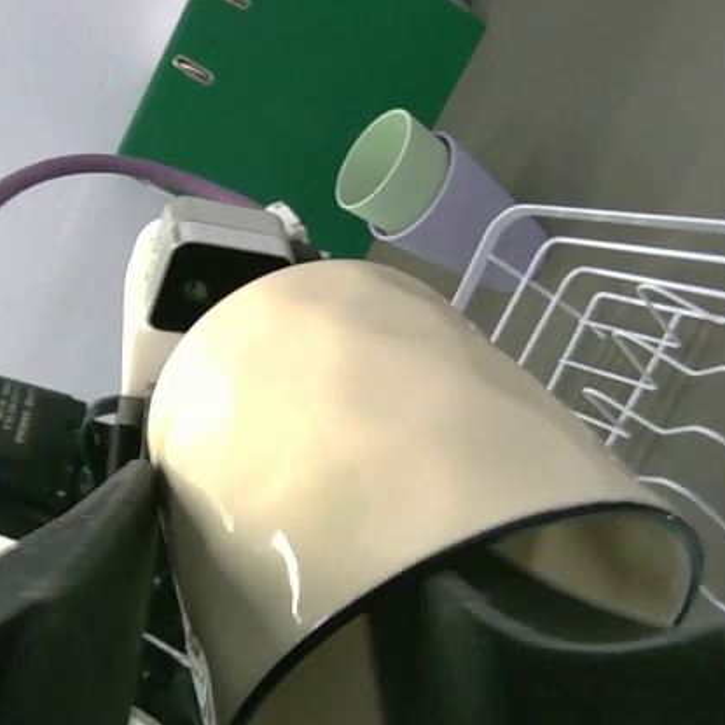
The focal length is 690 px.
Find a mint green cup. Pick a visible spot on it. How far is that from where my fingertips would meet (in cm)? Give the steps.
Where the fingertips would meet: at (258, 474), depth ≈ 14.9 cm
Mint green cup: at (393, 166), depth ≈ 50.9 cm
Forward = object depth − fingertip depth = 50.9 − 14.9 = 36.0 cm
Right of the fingertips ≈ 9.2 cm
Down from the fingertips ≈ -18.0 cm
Straight-line distance = √(forward² + right² + down²) = √(36.0² + 9.2² + (-18.0)²) = 41.3 cm
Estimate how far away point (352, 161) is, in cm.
52.3
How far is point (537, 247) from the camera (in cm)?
53.1
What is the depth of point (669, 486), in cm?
39.6
